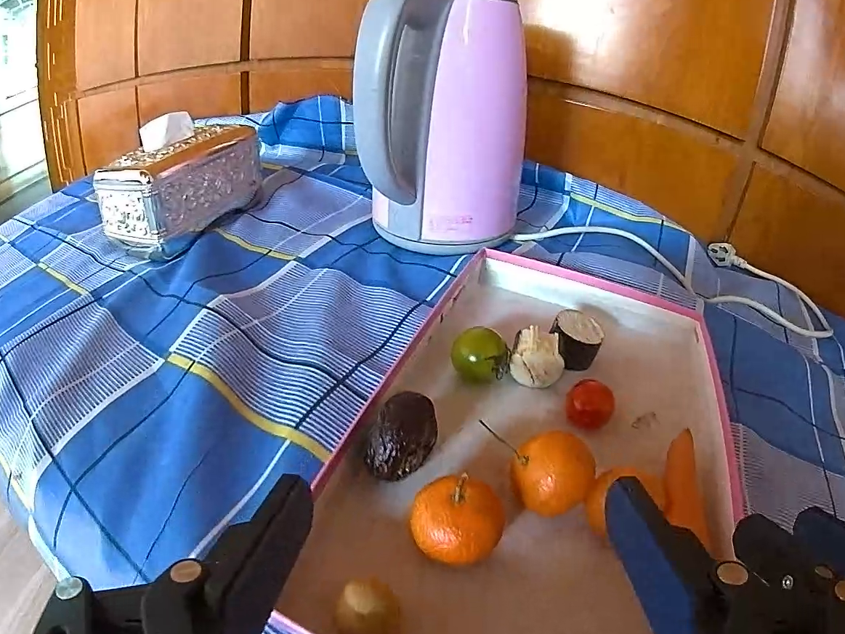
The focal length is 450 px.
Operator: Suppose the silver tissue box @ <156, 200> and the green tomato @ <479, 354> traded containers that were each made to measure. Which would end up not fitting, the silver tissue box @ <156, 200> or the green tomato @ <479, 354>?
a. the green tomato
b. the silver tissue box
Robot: b. the silver tissue box
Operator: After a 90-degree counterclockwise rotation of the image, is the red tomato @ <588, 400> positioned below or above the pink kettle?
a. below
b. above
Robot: b. above
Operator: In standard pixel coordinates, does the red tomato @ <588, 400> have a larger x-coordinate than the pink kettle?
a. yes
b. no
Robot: a. yes
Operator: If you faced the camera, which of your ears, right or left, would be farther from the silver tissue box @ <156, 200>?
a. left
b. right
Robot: a. left
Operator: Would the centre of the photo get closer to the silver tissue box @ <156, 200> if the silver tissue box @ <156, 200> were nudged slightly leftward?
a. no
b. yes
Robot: a. no
